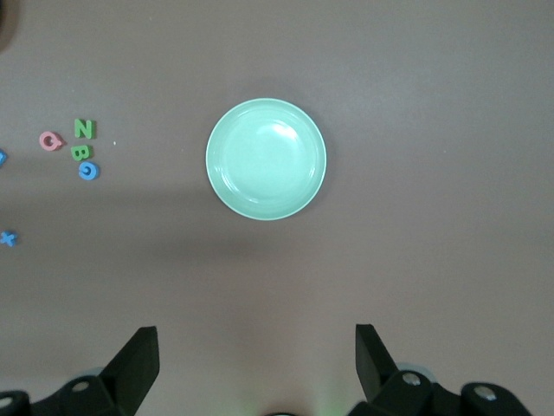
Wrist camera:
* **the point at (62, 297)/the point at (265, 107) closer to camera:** The point at (265, 107)
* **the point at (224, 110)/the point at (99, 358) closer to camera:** The point at (224, 110)
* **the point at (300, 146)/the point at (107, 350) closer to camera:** The point at (300, 146)
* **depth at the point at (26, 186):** 605 millimetres
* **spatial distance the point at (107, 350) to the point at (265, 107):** 562 millimetres
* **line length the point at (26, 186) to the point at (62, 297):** 220 millimetres
